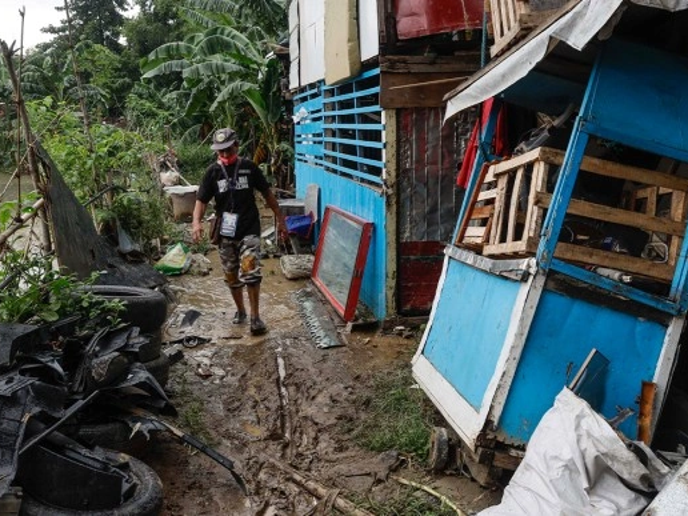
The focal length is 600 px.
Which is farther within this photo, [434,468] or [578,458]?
[434,468]

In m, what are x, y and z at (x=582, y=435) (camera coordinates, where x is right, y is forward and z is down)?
(1.02, 2.63, 0.76)

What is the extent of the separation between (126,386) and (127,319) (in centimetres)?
115

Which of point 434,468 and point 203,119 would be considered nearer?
point 434,468

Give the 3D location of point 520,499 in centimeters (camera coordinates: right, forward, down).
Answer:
(78, 269, 107)

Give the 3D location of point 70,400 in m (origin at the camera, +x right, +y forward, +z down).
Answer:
(-1.53, 3.29, 0.80)

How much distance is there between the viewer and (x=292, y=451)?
401 centimetres

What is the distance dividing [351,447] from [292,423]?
57cm

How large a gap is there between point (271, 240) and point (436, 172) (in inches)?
204

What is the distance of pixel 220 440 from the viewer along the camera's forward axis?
162 inches

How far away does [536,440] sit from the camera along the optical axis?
283 cm

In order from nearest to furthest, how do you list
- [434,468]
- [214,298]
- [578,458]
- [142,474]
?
[578,458]
[142,474]
[434,468]
[214,298]

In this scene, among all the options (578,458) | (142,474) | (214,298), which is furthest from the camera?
(214,298)

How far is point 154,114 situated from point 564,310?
64.0 ft

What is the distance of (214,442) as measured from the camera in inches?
160

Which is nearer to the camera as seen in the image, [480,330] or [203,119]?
[480,330]

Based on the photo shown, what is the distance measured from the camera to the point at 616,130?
3.21 meters

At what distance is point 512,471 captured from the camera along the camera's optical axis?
11.6ft

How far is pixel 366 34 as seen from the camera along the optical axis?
604 centimetres

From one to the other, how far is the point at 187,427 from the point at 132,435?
0.87 metres

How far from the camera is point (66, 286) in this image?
13.4ft

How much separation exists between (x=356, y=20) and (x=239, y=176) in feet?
6.72

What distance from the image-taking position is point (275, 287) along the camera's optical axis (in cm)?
810
